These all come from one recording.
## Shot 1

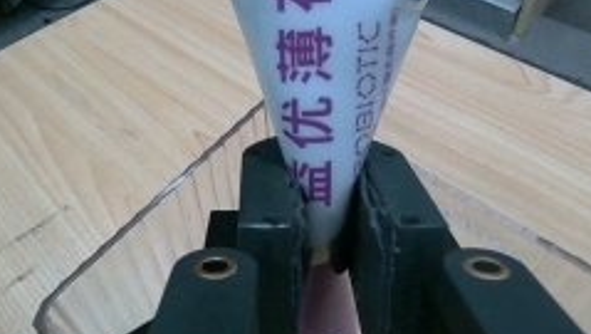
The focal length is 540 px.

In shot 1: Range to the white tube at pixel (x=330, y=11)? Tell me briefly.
About 6.9 cm.
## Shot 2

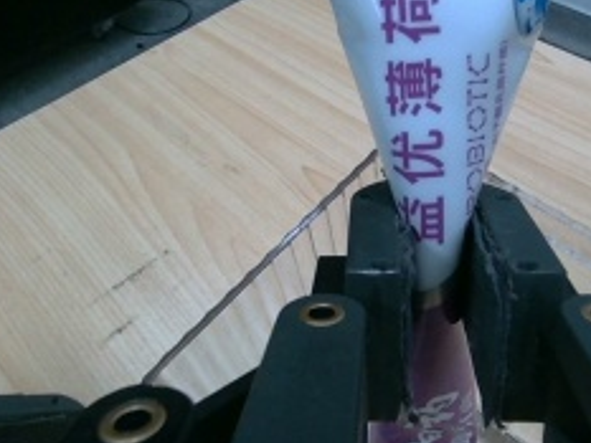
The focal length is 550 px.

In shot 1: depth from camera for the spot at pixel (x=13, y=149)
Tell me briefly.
About 29.6 cm.
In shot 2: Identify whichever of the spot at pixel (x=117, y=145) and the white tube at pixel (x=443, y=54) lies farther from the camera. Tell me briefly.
I'd go with the spot at pixel (x=117, y=145).
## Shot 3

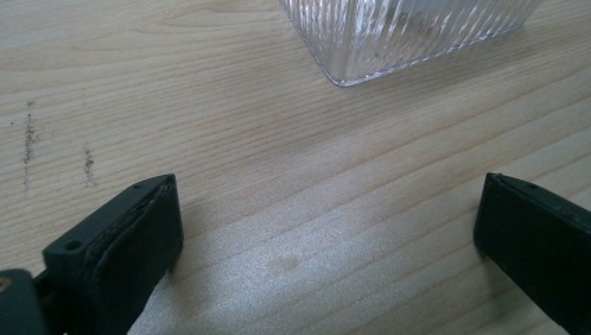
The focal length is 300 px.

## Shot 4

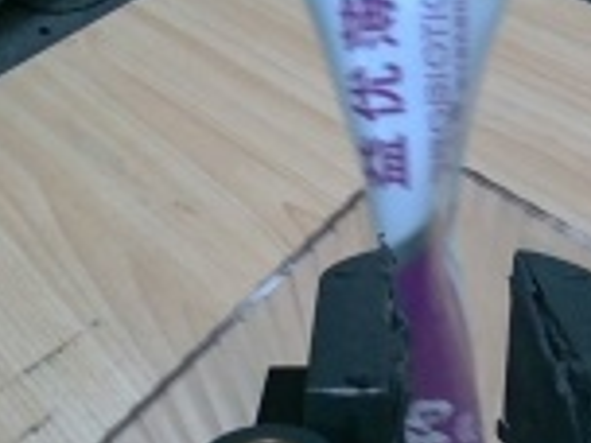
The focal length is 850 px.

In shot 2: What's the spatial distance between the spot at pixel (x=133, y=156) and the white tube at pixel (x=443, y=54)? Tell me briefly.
Estimated: 27.4 cm.
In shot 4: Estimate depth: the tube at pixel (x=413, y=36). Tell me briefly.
11.7 cm or so.
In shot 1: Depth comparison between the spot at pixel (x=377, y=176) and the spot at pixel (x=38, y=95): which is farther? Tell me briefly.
Looks like the spot at pixel (x=38, y=95).
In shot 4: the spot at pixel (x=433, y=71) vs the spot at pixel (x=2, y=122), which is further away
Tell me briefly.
The spot at pixel (x=2, y=122) is further.
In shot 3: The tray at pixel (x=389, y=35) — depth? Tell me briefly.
Depth: 11.5 cm.
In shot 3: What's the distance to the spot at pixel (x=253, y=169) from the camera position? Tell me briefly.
Estimated at 11.5 cm.
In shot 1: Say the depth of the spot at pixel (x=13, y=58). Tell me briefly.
It's roughly 34.9 cm from the lens.
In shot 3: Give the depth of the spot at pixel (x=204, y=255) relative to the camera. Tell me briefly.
10.1 cm from the camera.
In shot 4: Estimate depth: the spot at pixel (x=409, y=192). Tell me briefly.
About 10.7 cm from the camera.
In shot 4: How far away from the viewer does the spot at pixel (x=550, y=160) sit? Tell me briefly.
The camera is 32.2 cm from the spot at pixel (x=550, y=160).
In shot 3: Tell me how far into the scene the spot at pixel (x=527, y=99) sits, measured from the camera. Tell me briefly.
I'd estimate 13.4 cm.
